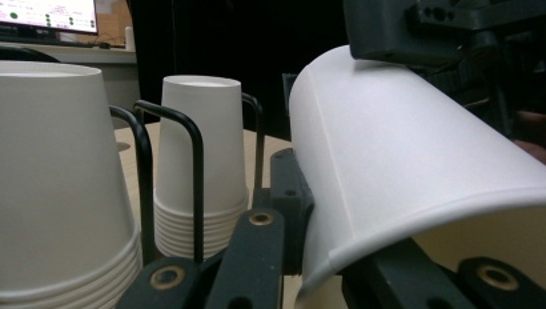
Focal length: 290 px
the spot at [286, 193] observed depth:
8.0 centimetres
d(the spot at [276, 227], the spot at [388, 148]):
3.3 centimetres
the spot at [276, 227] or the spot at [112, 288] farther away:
the spot at [112, 288]
